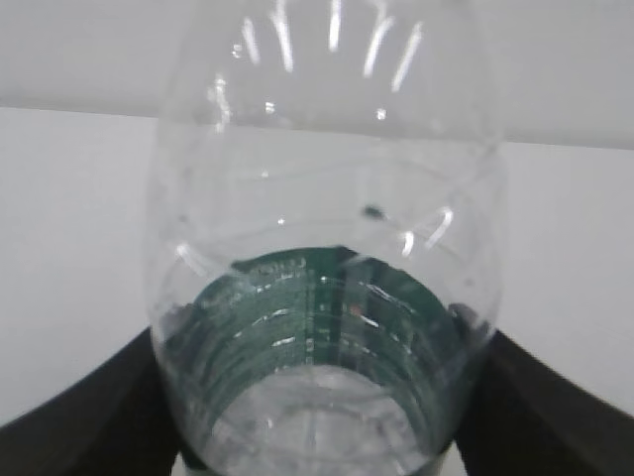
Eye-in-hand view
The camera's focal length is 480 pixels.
- TCP approach distance the bottle at (349, 111): 26 cm.
- side offset from the fingertips to the bottle at (349, 111): 3 cm to the right.
